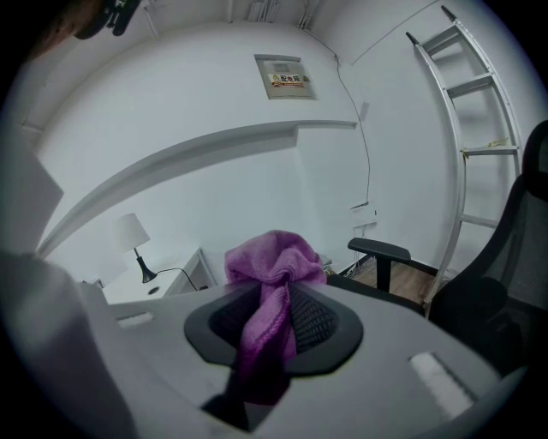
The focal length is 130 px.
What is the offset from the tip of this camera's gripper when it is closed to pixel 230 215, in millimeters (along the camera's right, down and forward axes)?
(-318, -53, 783)

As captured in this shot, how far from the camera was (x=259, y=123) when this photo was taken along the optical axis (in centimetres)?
72.7

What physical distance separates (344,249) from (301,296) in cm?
121.3

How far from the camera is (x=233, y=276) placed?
10.2cm

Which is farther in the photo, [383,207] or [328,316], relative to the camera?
[383,207]

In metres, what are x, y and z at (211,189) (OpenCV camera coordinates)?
(-0.444, -0.178, 0.828)

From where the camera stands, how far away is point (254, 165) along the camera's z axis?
2.908ft

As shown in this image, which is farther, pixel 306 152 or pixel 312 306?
pixel 306 152

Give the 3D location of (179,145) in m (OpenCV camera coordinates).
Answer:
(-0.603, -0.438, 0.633)

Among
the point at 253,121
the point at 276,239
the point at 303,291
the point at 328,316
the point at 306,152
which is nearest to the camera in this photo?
the point at 328,316

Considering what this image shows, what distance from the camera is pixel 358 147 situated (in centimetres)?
100.4

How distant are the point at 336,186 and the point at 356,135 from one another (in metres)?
0.57

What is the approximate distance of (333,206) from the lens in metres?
1.04

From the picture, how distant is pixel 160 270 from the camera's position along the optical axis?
1.922 feet

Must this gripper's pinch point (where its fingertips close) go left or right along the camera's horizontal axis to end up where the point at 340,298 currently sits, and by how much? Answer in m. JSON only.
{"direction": "right", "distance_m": 0.047}

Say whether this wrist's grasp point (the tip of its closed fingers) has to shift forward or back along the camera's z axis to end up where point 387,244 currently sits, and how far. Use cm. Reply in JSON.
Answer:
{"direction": "forward", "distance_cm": 29.2}

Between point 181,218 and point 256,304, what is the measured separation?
37.85 inches

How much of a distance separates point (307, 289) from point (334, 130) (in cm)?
126.1

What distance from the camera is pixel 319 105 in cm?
82.3

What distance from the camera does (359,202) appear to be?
1069 mm

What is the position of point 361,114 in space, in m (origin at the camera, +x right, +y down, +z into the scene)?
(0.801, -0.949, 0.892)

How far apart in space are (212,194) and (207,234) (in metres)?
0.29

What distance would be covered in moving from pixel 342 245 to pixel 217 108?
145.6 cm

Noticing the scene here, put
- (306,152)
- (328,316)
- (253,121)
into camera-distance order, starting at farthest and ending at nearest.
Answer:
(306,152) > (253,121) > (328,316)

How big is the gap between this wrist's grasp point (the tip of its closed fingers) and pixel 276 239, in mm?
33

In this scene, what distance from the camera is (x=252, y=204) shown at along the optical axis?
92.1 centimetres

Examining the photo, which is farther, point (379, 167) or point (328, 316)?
point (379, 167)
